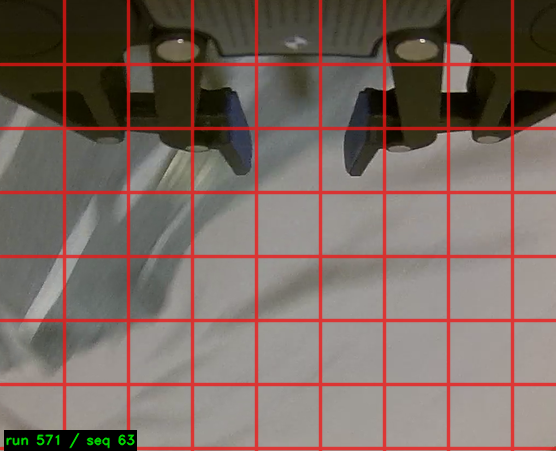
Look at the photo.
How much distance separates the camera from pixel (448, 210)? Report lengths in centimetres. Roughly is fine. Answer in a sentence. Relative to the camera, pixel (448, 210) sits at a depth of 26 centimeters.
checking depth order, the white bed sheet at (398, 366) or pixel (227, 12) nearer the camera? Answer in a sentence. Looking at the white bed sheet at (398, 366) and pixel (227, 12), what sits nearer the lens is pixel (227, 12).
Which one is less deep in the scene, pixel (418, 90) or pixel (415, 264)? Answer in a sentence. Of pixel (418, 90) and pixel (415, 264), the shallower in depth is pixel (418, 90).
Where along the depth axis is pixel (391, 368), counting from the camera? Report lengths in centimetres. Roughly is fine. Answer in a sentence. In camera coordinates, pixel (391, 368) has a depth of 33 centimeters.
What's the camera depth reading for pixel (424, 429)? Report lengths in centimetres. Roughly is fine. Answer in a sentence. Measured from the camera, pixel (424, 429) is 39 centimeters away.
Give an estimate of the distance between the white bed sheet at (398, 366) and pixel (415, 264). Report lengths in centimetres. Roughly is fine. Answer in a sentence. The estimated distance from pixel (415, 264) to the white bed sheet at (398, 366) is 11 centimeters.
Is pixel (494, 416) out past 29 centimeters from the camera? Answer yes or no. Yes.
